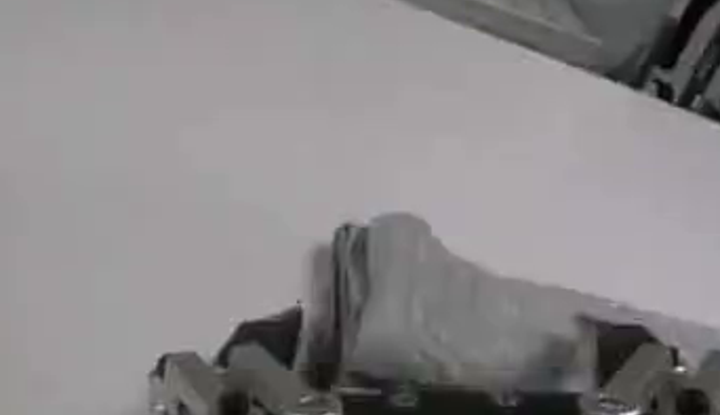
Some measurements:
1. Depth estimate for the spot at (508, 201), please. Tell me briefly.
The z-distance from the camera to the spot at (508, 201) is 35.6 centimeters.
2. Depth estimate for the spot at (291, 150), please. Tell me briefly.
The z-distance from the camera to the spot at (291, 150) is 32.9 centimeters.
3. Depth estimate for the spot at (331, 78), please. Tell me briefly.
The z-distance from the camera to the spot at (331, 78) is 40.9 centimeters.
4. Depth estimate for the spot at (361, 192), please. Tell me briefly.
The z-distance from the camera to the spot at (361, 192) is 31.7 centimeters.
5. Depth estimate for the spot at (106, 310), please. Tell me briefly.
The z-distance from the camera to the spot at (106, 310) is 21.6 centimeters.
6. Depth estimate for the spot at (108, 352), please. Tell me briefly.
The z-distance from the camera to the spot at (108, 352) is 20.5 centimeters.
